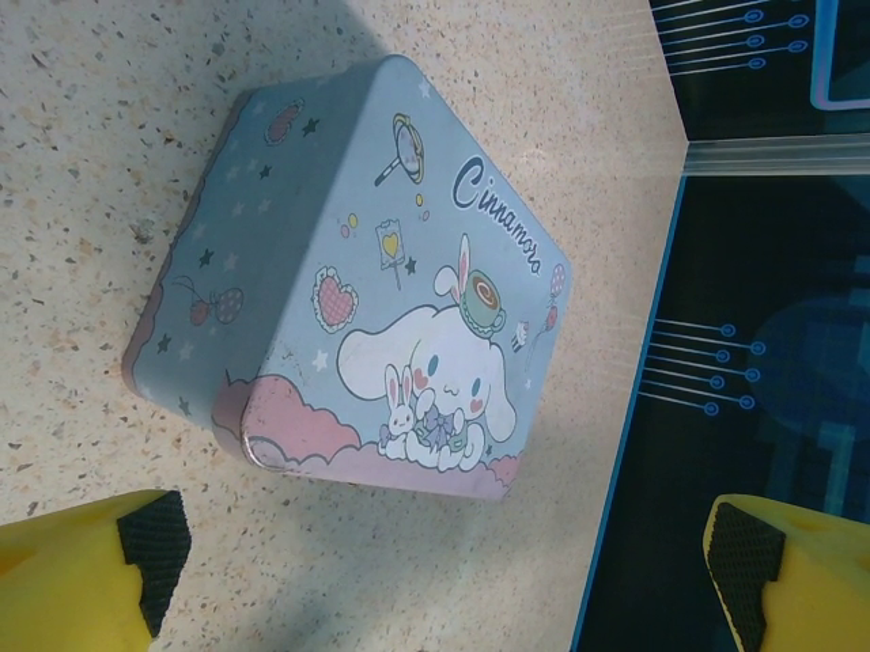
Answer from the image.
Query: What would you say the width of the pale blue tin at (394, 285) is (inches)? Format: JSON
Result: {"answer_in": 5.0}
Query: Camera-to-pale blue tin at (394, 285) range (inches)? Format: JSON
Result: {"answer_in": 6.8}
